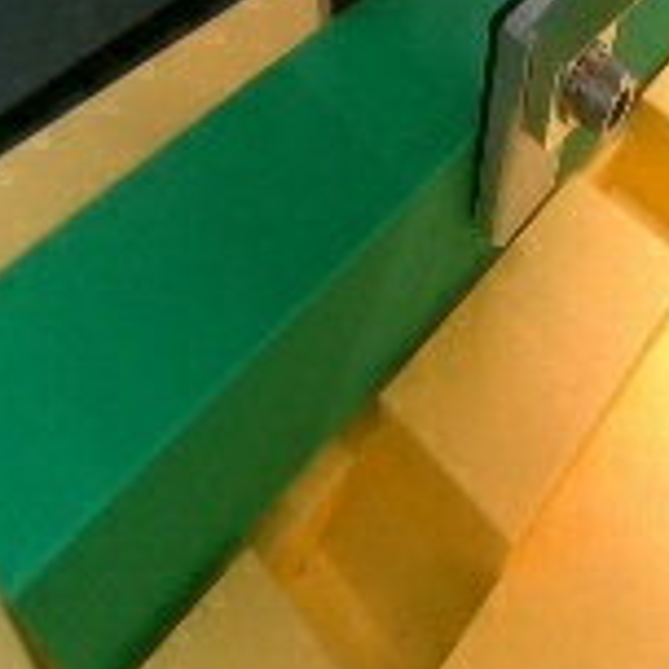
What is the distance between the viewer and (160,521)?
0.103 m

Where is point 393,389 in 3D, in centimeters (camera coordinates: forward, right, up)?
(13.8, 1.2, -0.8)

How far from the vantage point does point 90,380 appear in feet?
0.326

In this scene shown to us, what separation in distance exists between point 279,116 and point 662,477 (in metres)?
0.094

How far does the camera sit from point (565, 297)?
5.80 inches

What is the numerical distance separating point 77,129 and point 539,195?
0.112 m

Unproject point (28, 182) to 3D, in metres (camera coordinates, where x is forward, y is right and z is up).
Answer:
(0.162, -0.070, 0.027)

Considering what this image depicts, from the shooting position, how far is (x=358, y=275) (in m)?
0.112

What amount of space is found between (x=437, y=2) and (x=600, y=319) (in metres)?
0.061

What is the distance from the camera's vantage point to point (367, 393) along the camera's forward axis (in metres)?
0.138

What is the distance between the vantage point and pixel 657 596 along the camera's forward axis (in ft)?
0.419

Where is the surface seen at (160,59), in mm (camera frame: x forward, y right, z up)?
(183, -46, 55)

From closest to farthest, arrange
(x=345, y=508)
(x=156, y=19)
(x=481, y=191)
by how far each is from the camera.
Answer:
(x=481, y=191) < (x=345, y=508) < (x=156, y=19)

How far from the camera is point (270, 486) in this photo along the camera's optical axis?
0.407ft

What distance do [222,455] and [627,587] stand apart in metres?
0.078

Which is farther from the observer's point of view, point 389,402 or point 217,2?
point 217,2

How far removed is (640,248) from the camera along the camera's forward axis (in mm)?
153

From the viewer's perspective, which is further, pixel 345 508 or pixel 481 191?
pixel 345 508

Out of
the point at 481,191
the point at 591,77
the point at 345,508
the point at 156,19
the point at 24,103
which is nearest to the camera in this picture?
the point at 591,77

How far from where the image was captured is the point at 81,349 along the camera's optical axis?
101 mm

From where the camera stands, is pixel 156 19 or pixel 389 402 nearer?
pixel 389 402

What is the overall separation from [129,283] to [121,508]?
0.085 feet
